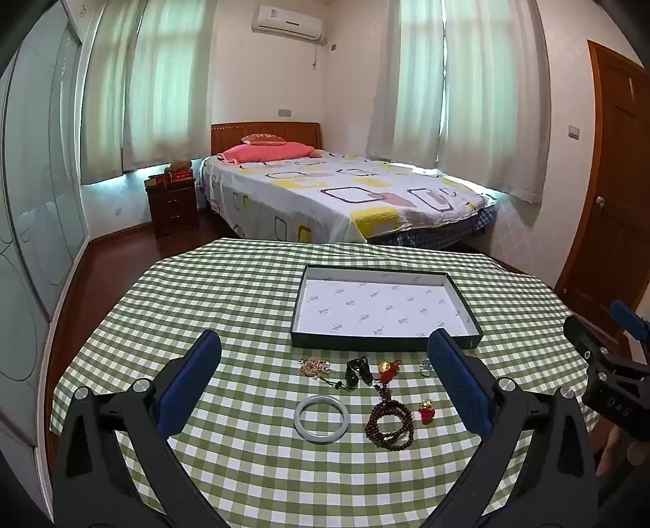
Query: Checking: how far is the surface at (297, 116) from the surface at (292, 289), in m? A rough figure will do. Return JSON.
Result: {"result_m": 2.81}
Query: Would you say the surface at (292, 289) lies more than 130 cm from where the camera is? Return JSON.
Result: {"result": false}
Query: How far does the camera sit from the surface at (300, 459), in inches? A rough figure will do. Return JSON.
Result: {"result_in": 9}
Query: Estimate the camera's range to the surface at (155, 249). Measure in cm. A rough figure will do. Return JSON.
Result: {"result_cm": 171}
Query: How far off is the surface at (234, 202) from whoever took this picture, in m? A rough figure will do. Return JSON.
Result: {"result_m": 1.50}
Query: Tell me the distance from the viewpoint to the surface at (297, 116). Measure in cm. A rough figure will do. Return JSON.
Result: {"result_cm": 265}
